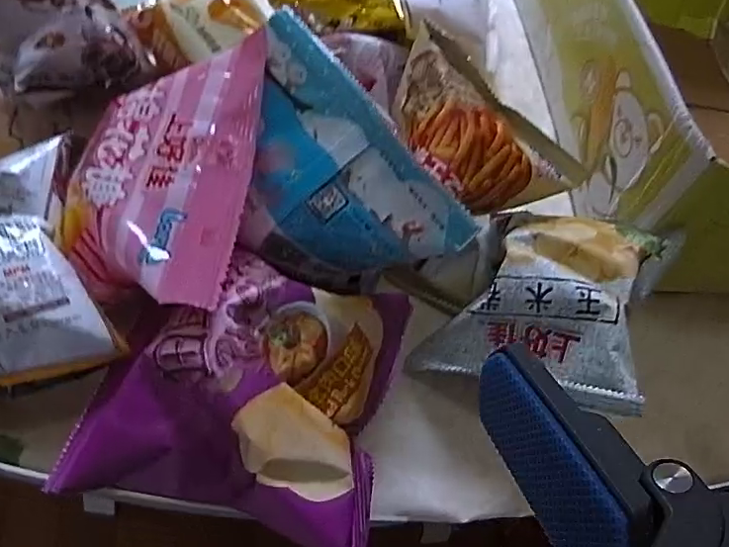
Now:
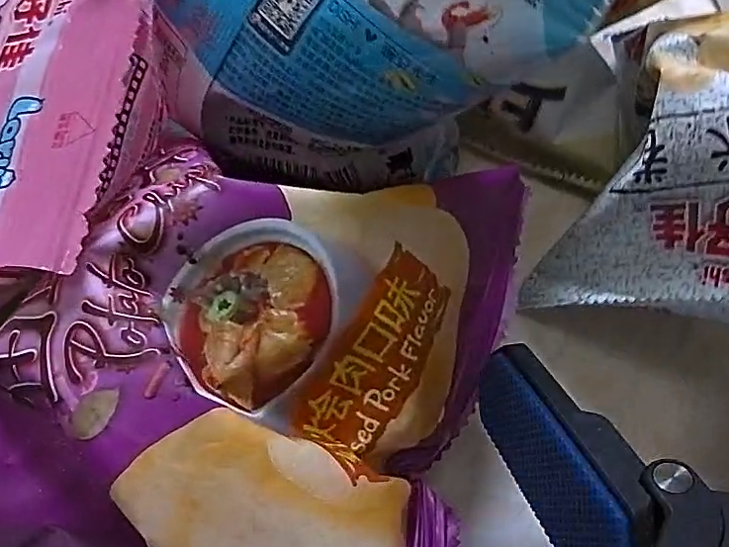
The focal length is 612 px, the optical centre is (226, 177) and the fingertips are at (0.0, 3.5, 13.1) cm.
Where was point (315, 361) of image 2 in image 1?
[315, 371]
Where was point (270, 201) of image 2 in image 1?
[306, 293]
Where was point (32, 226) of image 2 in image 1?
[183, 290]
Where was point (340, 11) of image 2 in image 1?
[355, 212]
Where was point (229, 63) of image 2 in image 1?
[289, 220]
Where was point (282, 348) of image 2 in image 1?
[304, 362]
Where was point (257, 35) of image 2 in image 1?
[308, 210]
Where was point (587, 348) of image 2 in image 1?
[440, 398]
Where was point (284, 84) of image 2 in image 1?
[317, 237]
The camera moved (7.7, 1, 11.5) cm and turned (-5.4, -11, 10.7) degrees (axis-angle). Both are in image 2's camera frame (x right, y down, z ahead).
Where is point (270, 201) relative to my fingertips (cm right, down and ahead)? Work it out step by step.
Match in image 1: (306, 293)
Lens distortion: small
Corrected for the turn = (306, 293) rotated by (5.4, 11, -10.7) degrees = (444, 210)
Shift in x = 444 - 270 = 174 px
Pixels from centre = 444 - 226 = 218 px
Depth = (focal length * move right - pixels from centre * move ahead) / shift = (612 * 7.7 - 218 * 11.5) / 174 = (4712.4 - 2507) / 174 = 2205.4 / 174 = 12.7 cm
Right of the camera = (x - centre x) * depth / focal length = (270 - 226) * 12.7 / 612 = 0.9 cm
Down from the camera = (y - centre y) * depth / focal length = (201 - 177) * 12.7 / 612 = 0.5 cm
From the fingertips = (right, down, depth) - fingertips = (0.9, 0.5, 12.7) - (0.0, 3.5, 13.1) = (0.9, -3.0, -0.4) cm
Would closing now pinch that exact spot? no
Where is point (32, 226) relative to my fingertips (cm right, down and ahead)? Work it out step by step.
Match in image 1: (183, 290)
Lens distortion: small
Corrected for the turn = (183, 290) rotated by (5.4, 11, -10.7) degrees = (316, 227)
Shift in x = 316 - 32 = 284 px
Pixels from centre = 316 - 226 = 90 px
Depth = (focal length * move right - pixels from centre * move ahead) / shift = (612 * 7.7 - 90 * 11.5) / 284 = (4712.4 - 1035) / 284 = 3677.4 / 284 = 12.9 cm
Right of the camera ≈ -4.3 cm
Down from the camera ≈ 1.1 cm
From the fingertips = (right, down, depth) - fingertips = (-4.3, 1.1, 12.9) - (0.0, 3.5, 13.1) = (-4.3, -2.4, -0.2) cm
Would closing now pinch that exact spot? no
